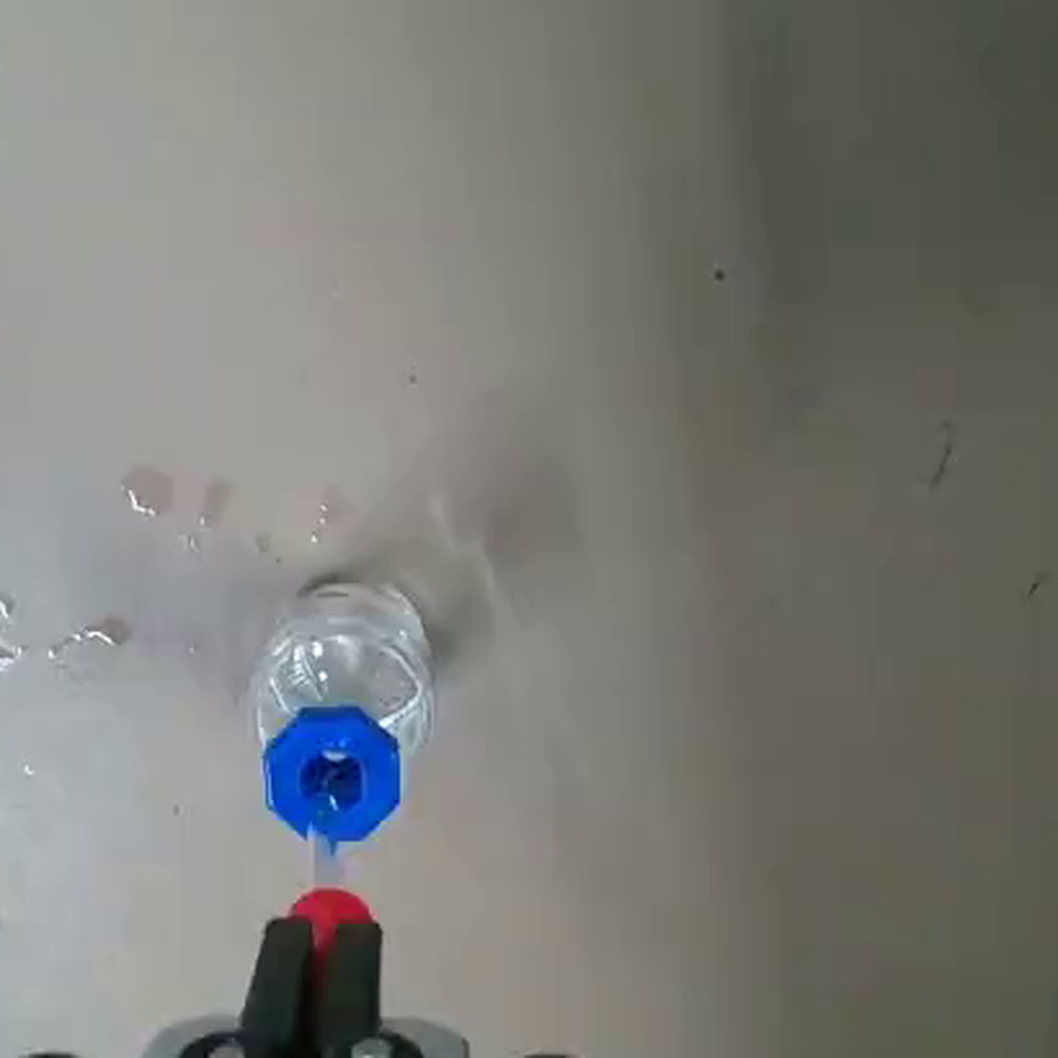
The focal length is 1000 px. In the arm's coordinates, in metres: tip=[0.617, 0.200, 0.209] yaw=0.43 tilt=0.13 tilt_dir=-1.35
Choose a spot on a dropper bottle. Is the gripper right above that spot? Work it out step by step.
Dropper bottle: pixel (349, 672)
Spot straight below the gripper: (360, 739)
Error right in the picture ≈ -0.005 m
Error up in the picture ≈ 0.007 m
Picture right, in the arm's axes = (cos(yaw), sin(yaw)) = (cos(0.43), sin(0.43)) = (0.909, 0.417)
Picture up, in the arm's axes = (-sin(yaw), cos(yaw)) = (-0.417, 0.909)
Move = error right * picture right + error up * picture up = -0.005 * (0.909, 0.417) + 0.007 * (-0.417, 0.909) = (-0.007, 0.004) m
Target = tip + move = (0.617, 0.200) + (-0.007, 0.004) = (0.610, 0.204) m
Distance to move = sqrt((-0.007)^2 + 0.004^2) = 0.008 m
Lined up (within 0.02 m)? 0.008 < 0.02, so yes
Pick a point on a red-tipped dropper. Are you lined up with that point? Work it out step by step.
Red-tipped dropper: pixel (334, 909)
Spot straight below the gripper: (360, 739)
Error right in the picture ≈ 0.001 m
Error up in the picture ≈ 0.012 m, after correcting for the viewing angle (in raw pixels, the point is below the landing spot)
Picture right, in the arm's axes = (cos(yaw), sin(yaw)) = (cos(0.43), sin(0.43)) = (0.909, 0.417)
Picture up, in the arm's axes = (-sin(yaw), cos(yaw)) = (-0.417, 0.909)
Move = error right * picture right + error up * picture up = 0.001 * (0.909, 0.417) + 0.012 * (-0.417, 0.909) = (-0.004, 0.011) m
Target = tip + move = (0.617, 0.200) + (-0.004, 0.011) = (0.613, 0.211) m
Distance to move = sqrt((-0.004)^2 + 0.011^2) = 0.012 m
Lined up (within 0.02 m)? 0.012 < 0.02, so yes
